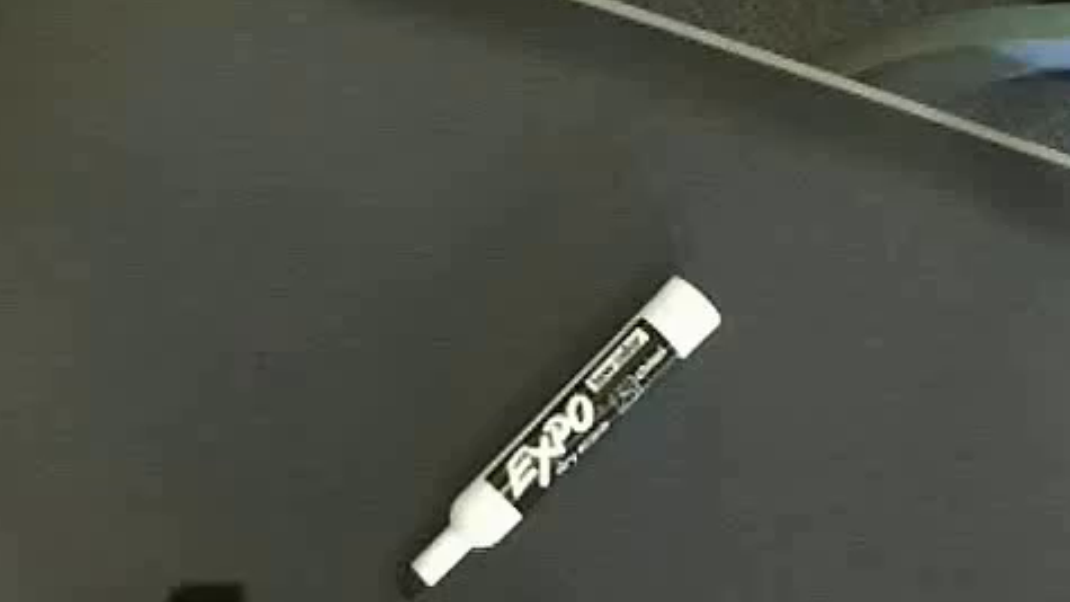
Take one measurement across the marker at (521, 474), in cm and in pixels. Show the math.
True size ≈ 11.9 cm
Edge pixels: (412, 584), (702, 294)
Size in pixels = √((702 − 412)² + (584 − 294)²) = 410 px
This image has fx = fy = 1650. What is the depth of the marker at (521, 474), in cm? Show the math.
Depth = focal length × true size / size in pixels = 1650 × 11.9 / 410 = 47.9 cm
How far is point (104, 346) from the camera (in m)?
0.450
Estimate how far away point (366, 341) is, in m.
0.466
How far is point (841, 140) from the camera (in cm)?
49.1
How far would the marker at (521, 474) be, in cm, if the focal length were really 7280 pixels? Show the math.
Depth = focal length × true size / size in pixels = 7280 × 11.9 / 410 = 211.3 cm
